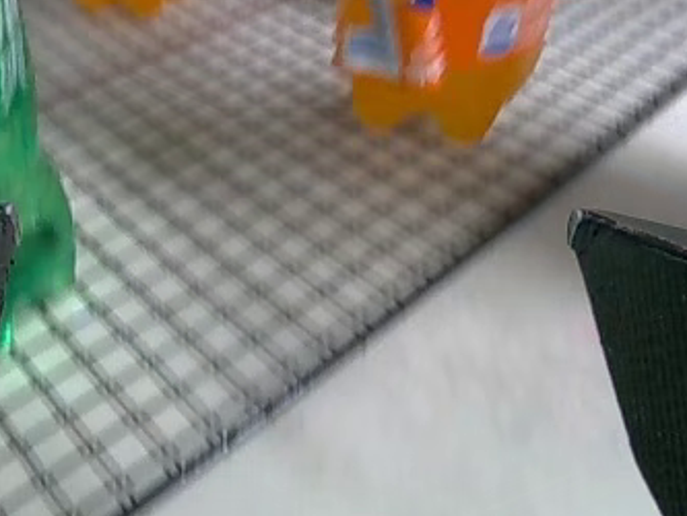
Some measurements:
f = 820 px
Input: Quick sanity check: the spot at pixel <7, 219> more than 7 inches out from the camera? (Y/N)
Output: N
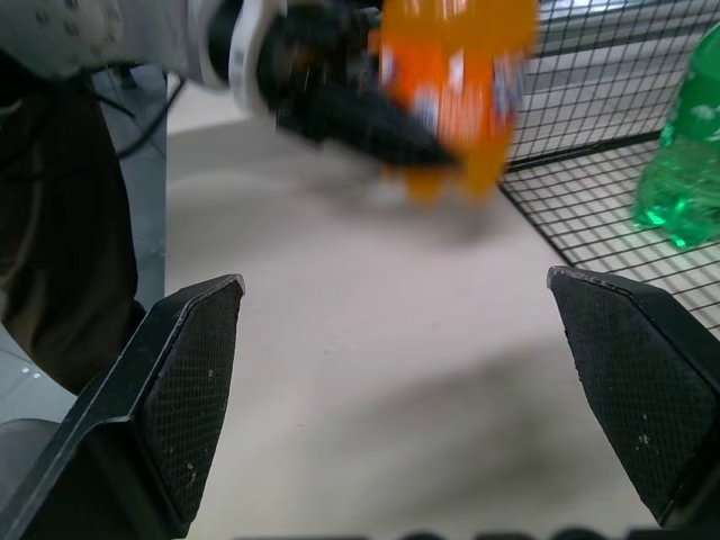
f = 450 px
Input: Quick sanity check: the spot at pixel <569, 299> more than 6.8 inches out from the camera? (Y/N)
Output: N
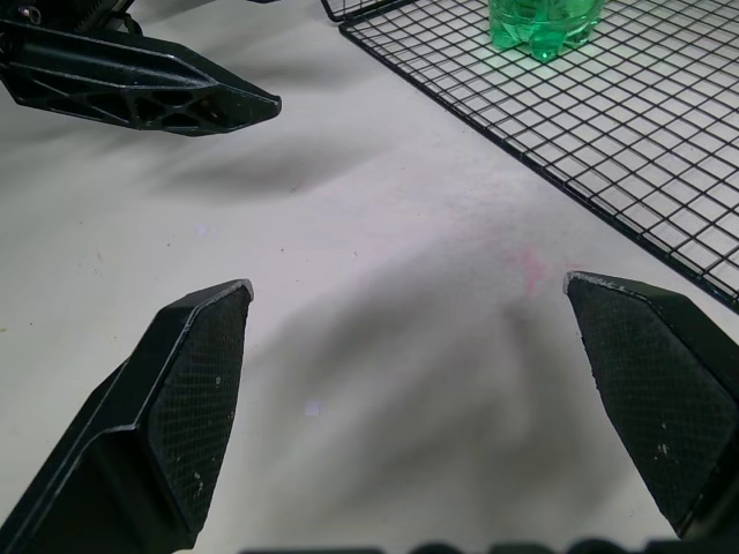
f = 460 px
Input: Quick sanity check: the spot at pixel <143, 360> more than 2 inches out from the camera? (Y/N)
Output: Y
